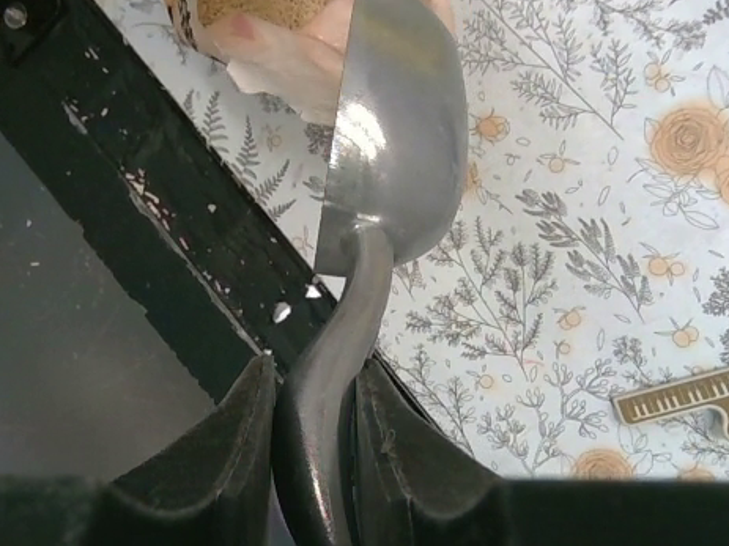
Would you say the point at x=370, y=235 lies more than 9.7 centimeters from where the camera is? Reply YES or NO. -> YES
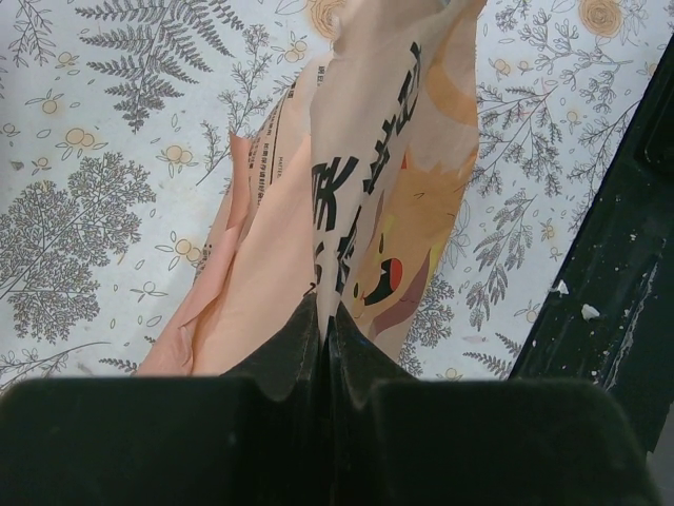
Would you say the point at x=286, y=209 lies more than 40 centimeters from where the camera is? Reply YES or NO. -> NO
